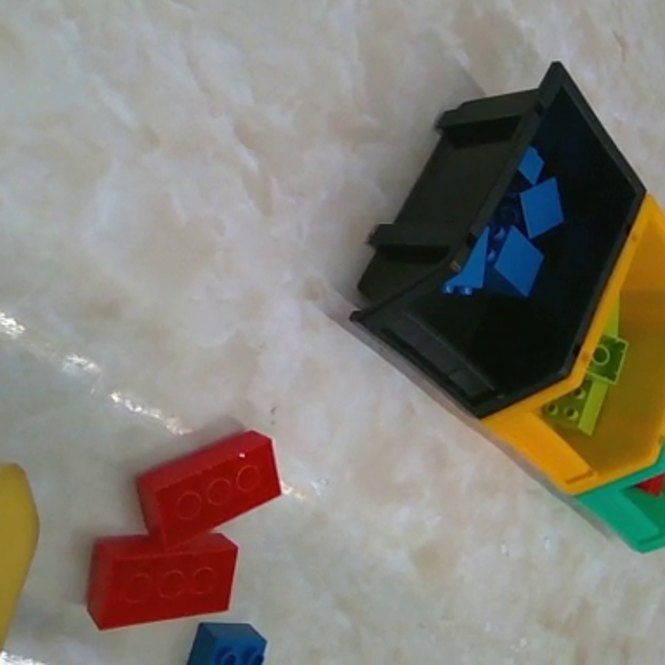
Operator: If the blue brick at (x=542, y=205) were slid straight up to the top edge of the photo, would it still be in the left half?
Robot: no
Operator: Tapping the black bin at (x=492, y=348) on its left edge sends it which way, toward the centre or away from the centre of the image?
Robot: away from the centre
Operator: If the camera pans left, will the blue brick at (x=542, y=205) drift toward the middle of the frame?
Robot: no
